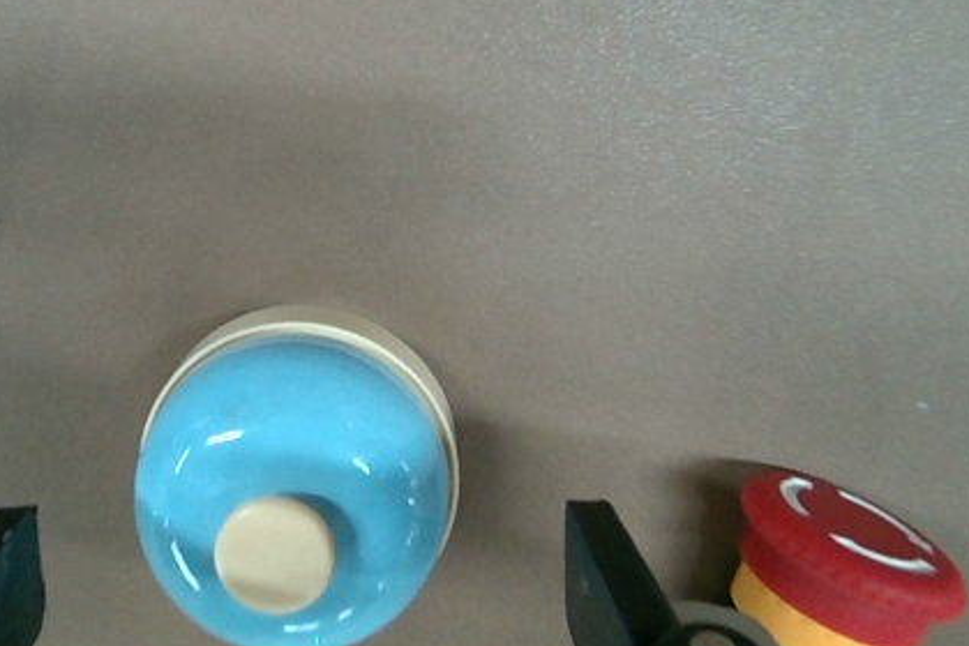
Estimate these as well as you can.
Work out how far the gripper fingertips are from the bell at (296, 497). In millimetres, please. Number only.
20
